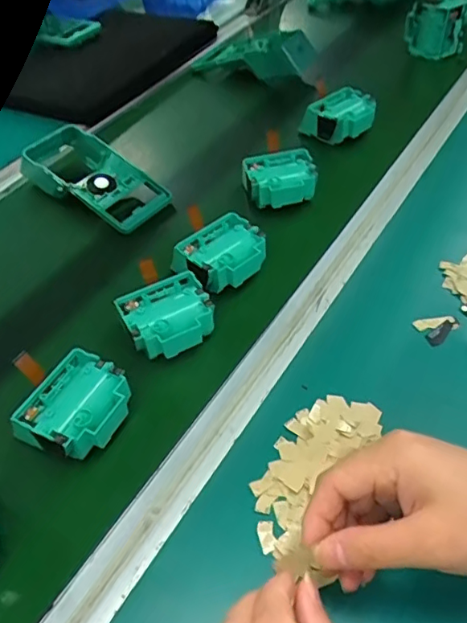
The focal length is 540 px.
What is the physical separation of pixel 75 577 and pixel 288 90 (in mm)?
679

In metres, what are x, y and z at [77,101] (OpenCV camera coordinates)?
(-0.253, -0.340, 0.873)

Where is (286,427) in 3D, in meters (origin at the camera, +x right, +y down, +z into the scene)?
(0.040, 0.088, 0.407)

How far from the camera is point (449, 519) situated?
26.0 centimetres

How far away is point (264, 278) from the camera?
59.7 cm

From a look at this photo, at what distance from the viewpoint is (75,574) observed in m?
0.35

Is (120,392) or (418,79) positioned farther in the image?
(418,79)

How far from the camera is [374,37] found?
2.830ft

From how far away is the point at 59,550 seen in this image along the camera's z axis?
14.49 inches

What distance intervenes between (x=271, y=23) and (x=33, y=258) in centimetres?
60.9

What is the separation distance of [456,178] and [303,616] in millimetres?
548

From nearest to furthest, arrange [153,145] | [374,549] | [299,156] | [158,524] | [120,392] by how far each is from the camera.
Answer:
1. [374,549]
2. [158,524]
3. [120,392]
4. [299,156]
5. [153,145]

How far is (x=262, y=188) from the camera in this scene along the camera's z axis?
568mm

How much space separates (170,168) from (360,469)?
2.078 ft

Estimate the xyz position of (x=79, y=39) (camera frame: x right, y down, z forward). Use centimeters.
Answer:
(-25.1, -44.5, 88.3)

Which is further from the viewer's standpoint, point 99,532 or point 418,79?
point 418,79

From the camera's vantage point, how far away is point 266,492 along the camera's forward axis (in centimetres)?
37.3

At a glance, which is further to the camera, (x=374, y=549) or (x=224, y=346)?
(x=224, y=346)

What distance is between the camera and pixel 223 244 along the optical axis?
19.95 inches

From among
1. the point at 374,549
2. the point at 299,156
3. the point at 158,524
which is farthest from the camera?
the point at 299,156

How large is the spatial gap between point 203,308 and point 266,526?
0.593ft

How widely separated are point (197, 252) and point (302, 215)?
0.16 meters

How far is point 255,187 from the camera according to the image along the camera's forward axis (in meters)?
0.57
